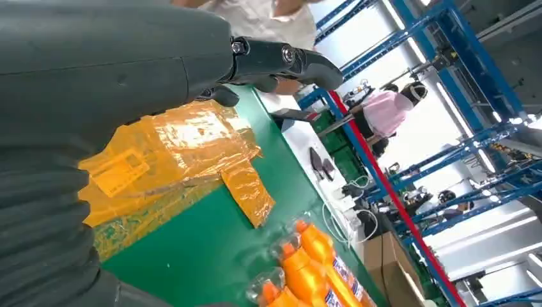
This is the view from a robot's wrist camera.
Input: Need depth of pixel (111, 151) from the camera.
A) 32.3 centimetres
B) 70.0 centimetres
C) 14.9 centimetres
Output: A
